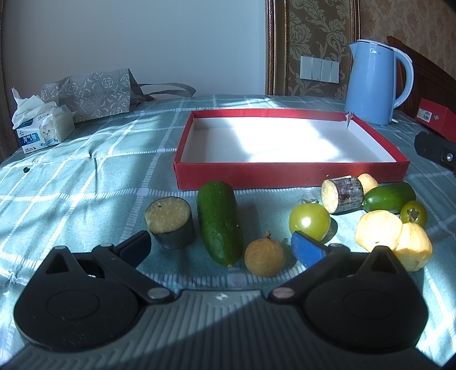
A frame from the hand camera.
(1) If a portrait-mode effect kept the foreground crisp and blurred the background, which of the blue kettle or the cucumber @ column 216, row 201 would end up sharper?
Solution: the cucumber
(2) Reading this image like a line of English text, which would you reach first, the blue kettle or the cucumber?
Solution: the cucumber
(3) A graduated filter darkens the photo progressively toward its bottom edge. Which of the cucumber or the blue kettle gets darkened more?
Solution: the cucumber
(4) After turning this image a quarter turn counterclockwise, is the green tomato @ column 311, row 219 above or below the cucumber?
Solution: above
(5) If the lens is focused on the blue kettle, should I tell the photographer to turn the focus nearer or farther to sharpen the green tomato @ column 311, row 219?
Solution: nearer
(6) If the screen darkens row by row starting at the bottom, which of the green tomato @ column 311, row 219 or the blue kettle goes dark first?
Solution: the green tomato
